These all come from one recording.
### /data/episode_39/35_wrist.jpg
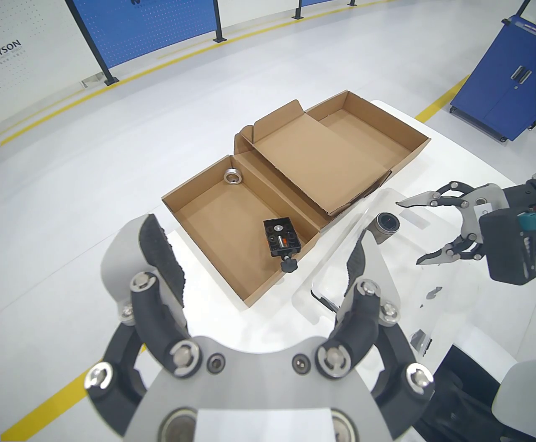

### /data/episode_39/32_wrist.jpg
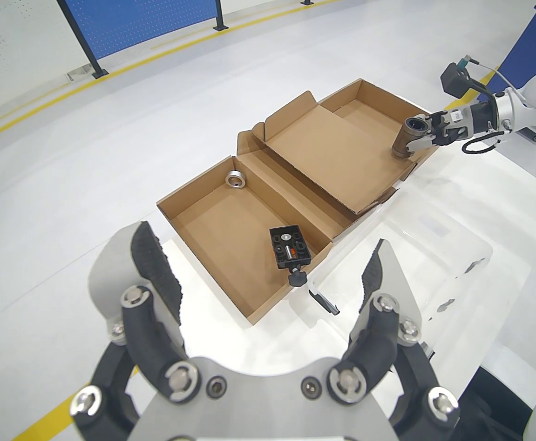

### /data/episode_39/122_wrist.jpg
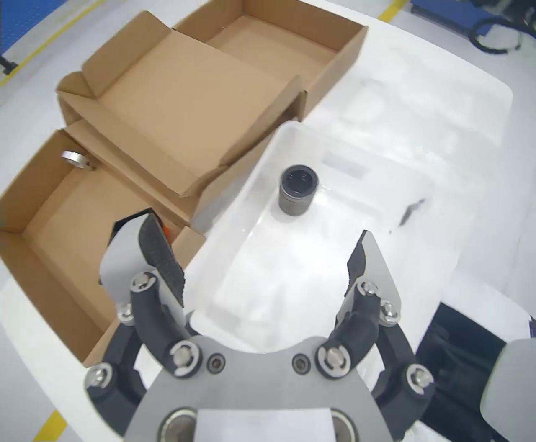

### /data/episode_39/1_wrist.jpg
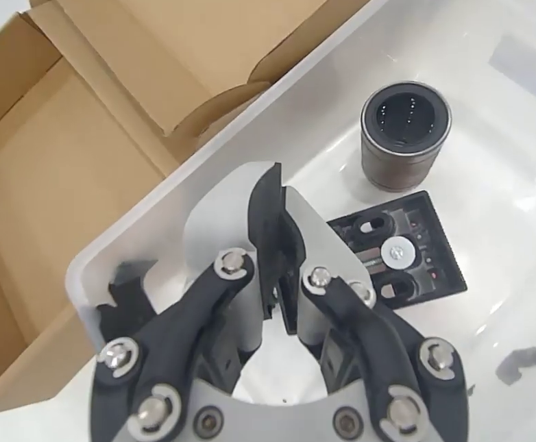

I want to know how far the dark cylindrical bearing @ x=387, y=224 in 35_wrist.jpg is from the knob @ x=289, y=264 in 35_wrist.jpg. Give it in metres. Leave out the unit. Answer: 0.24
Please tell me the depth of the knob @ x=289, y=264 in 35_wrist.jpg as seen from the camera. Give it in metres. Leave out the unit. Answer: 0.37
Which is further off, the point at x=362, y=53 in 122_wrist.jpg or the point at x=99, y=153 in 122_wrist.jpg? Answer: point at x=362, y=53 in 122_wrist.jpg
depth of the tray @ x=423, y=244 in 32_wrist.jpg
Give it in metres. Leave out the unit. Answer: 0.48
